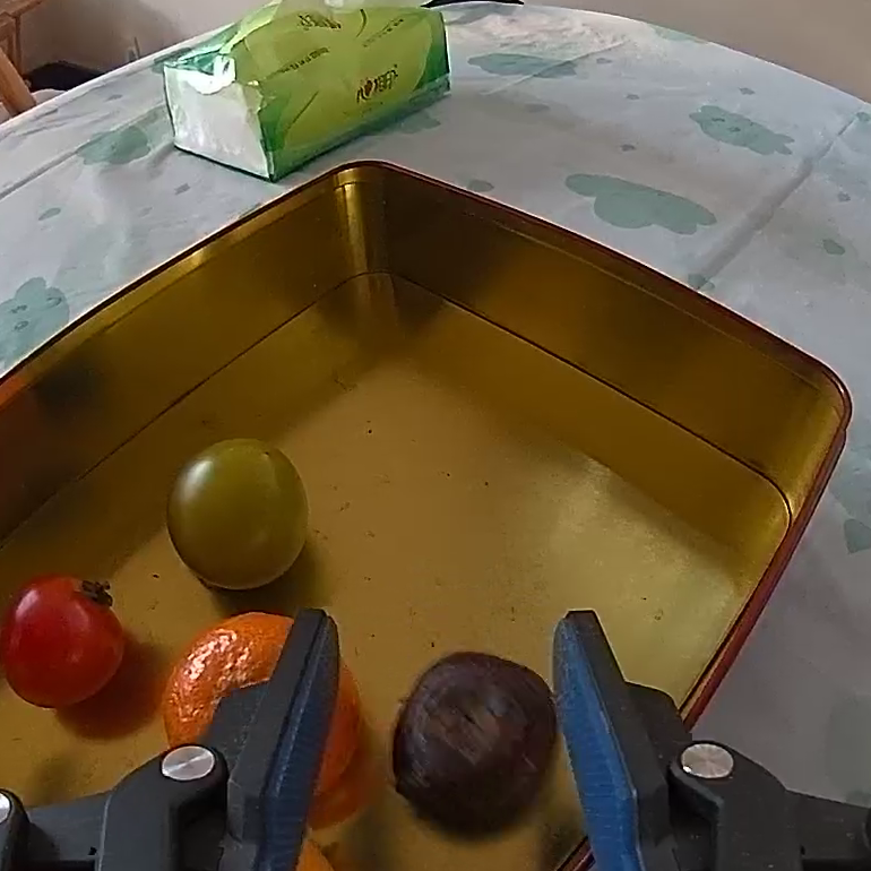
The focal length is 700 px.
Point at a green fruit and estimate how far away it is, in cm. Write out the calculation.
Position in the image: (236, 512)
Opposite edges: (237, 439), (237, 591)
Size in pixels = 591 - 439 = 152 px
Physical size ≈ 3.7 cm
Distance from the camera = focal length · physical size / size in pixels = 700 · 3.7 / 152 = 17.0 cm
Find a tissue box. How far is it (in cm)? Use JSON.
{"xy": [313, 92], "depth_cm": 29.2}
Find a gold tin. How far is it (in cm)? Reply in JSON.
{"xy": [811, 408], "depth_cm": 15.8}
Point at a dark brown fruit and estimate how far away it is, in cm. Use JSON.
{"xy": [474, 739], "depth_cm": 12.6}
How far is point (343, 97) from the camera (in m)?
0.306
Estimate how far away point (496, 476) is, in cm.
19.7
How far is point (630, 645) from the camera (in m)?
0.164
